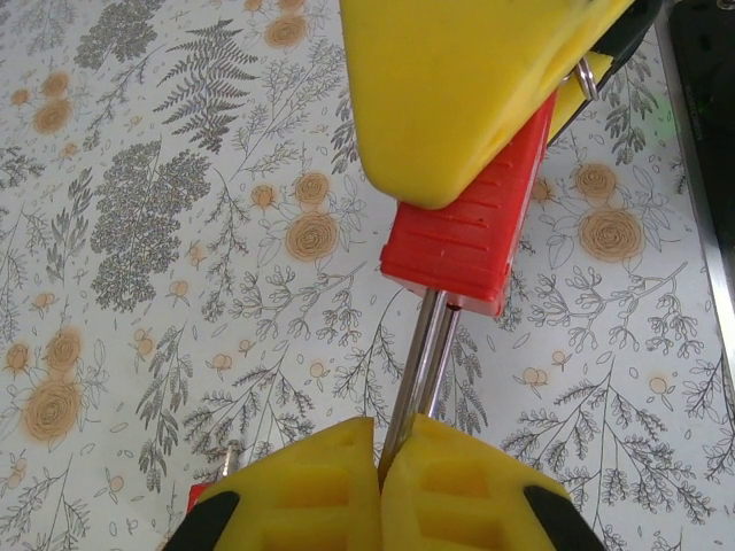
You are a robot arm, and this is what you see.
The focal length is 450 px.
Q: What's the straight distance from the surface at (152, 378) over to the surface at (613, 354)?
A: ~301 mm
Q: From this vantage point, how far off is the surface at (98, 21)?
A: ~466 mm
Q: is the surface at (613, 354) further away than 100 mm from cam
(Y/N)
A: Y
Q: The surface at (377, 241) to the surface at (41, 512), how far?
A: ~283 mm
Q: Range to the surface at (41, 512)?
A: ~288 mm
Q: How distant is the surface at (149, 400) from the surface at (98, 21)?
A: ~412 mm
